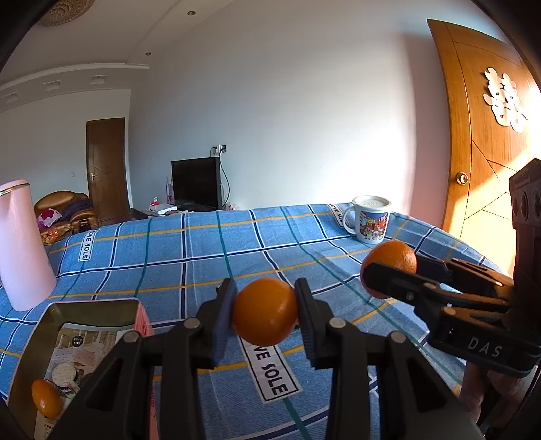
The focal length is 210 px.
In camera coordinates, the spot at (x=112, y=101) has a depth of 2.7 m.
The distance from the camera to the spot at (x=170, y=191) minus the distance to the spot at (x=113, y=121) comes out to -0.6 m.
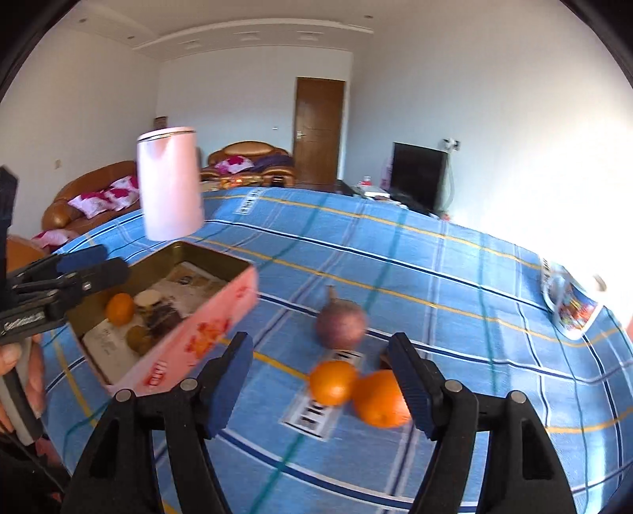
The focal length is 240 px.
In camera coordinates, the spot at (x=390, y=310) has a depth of 0.3 m.
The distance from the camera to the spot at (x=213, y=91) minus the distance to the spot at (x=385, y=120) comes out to 0.7 m.
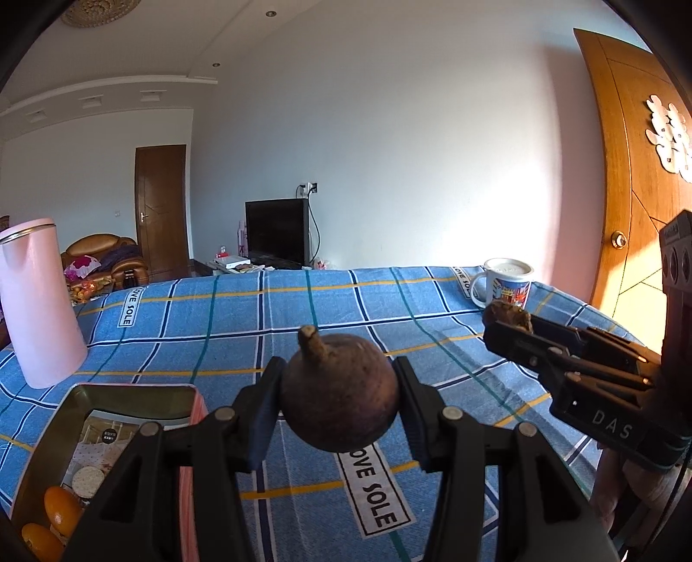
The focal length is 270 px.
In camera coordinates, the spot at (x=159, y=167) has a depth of 3.1 m.
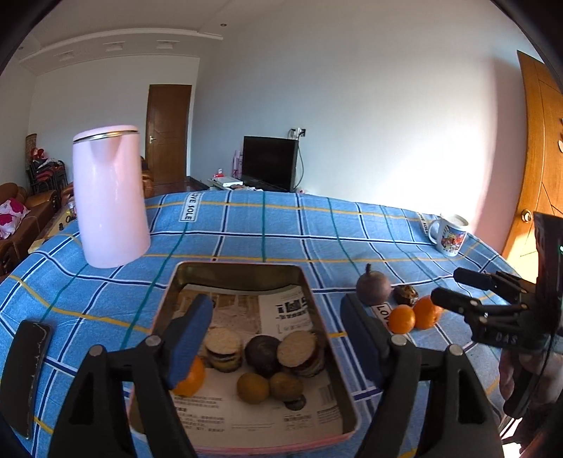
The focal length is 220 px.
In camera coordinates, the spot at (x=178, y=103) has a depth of 3.3 m.
